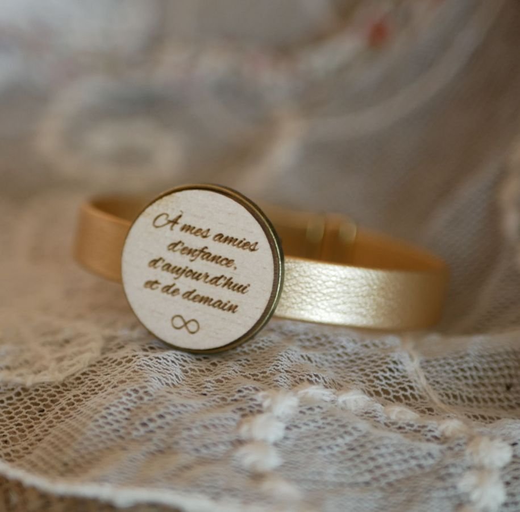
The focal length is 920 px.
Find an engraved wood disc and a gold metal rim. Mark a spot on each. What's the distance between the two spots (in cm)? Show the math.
Engraved wood disc: pixel (203, 268), depth ≈ 14.0 cm
Gold metal rim: pixel (273, 248), depth ≈ 13.7 cm
Difference in the image plane ≈ 1.1 cm
Depth difference = 14.0 − 13.7 = 0.3 cm
Straight-line distance = √(difference in the image plane² + depth difference²) = √(1.1² + 0.3²) = 1.1 cm
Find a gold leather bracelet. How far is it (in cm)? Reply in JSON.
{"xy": [296, 290], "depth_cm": 14.3}
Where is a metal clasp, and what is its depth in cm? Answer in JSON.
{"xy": [330, 238], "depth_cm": 20.1}
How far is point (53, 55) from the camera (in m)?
0.208
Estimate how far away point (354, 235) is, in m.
0.198
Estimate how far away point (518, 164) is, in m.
0.166
